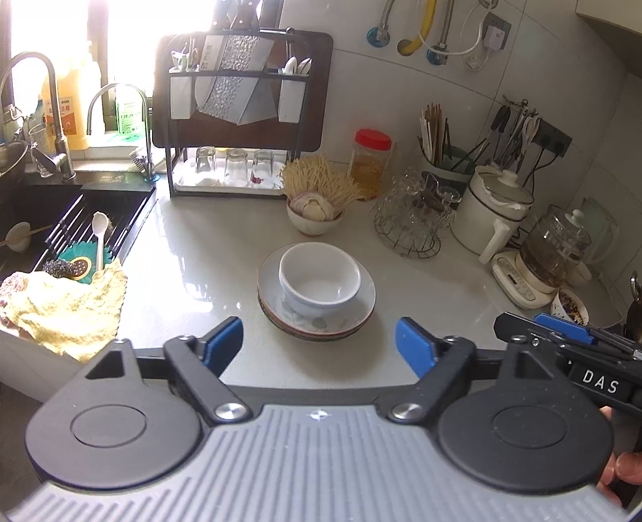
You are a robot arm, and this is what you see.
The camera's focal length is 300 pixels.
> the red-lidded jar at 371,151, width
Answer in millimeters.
88 millimeters or so.
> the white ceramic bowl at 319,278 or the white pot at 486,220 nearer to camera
I'd say the white ceramic bowl.
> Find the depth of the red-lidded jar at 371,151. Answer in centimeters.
69.8 centimeters or so.
